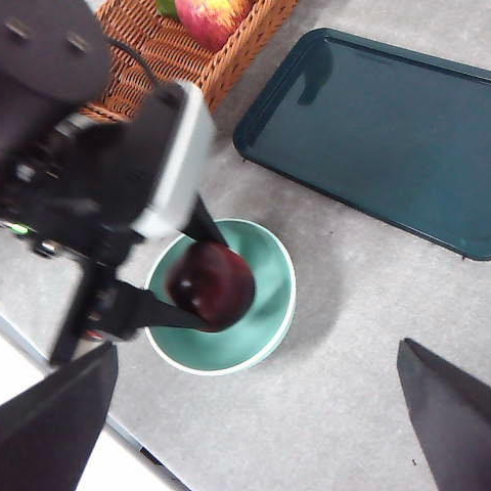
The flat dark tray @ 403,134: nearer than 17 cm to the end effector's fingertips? nope
